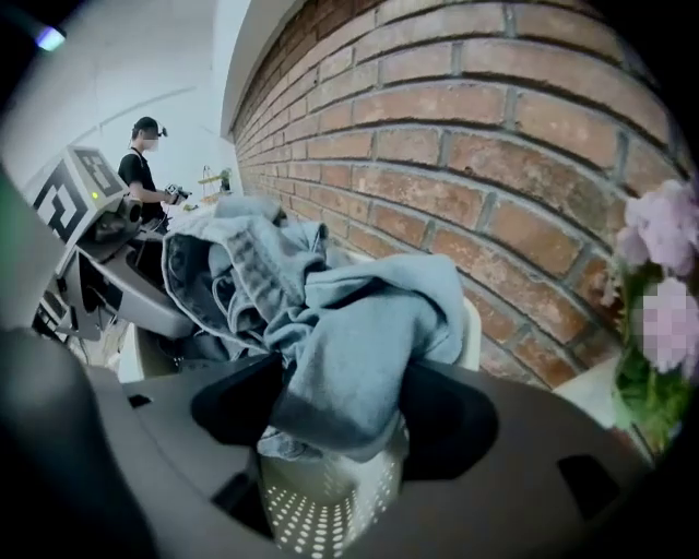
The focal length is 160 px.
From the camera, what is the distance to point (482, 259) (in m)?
0.17

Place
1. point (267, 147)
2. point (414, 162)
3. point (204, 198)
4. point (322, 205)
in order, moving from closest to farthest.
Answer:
point (414, 162), point (322, 205), point (267, 147), point (204, 198)

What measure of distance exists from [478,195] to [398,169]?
0.12m

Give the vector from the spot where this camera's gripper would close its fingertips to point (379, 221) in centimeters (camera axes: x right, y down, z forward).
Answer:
(7.5, -15.8, 17.7)

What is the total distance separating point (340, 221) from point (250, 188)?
1.30 metres

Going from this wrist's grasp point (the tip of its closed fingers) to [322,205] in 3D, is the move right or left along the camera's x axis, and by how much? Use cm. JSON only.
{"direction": "left", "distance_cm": 4.3}

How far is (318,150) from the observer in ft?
1.09

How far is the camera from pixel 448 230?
0.19 meters

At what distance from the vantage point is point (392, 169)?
0.714 feet

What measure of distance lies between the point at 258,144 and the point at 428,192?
3.141 feet

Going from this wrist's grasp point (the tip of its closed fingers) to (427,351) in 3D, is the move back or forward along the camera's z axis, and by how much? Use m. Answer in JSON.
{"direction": "back", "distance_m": 0.022}

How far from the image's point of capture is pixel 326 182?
366mm

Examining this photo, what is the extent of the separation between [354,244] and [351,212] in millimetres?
72

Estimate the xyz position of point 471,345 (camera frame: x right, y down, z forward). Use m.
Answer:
(0.107, 0.055, 0.110)

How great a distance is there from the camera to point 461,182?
0.497 feet

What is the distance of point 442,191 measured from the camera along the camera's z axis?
0.17 m

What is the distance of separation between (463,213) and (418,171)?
82 mm

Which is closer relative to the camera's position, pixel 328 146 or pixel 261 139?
pixel 328 146

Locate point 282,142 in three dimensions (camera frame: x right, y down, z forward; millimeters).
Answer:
(-207, -482, 462)

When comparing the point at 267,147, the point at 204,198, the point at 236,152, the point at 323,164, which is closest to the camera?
the point at 323,164

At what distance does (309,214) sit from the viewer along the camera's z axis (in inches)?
19.62

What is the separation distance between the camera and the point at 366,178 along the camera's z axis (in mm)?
265

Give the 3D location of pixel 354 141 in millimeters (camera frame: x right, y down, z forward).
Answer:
(23, -249, 246)

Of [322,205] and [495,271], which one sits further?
[322,205]

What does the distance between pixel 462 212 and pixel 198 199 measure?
2103mm

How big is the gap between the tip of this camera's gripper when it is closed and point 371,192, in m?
0.27

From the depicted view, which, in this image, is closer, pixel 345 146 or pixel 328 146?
pixel 345 146
